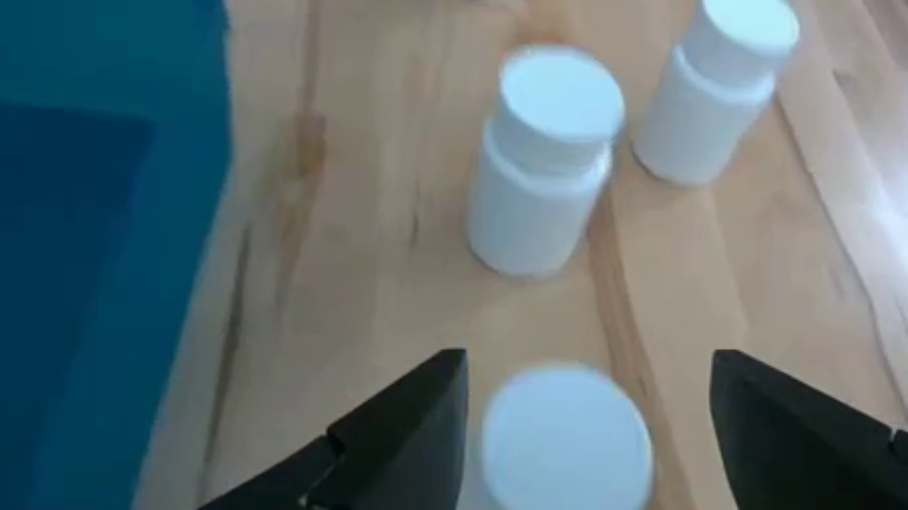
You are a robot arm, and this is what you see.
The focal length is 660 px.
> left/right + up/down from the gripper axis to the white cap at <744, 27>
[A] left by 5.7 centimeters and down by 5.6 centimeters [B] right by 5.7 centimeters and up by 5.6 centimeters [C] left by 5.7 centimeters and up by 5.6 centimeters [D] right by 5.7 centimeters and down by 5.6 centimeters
[B] right by 5.7 centimeters and up by 5.6 centimeters
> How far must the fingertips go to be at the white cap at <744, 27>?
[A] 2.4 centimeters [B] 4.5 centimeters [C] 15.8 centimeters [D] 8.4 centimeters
[C] 15.8 centimeters
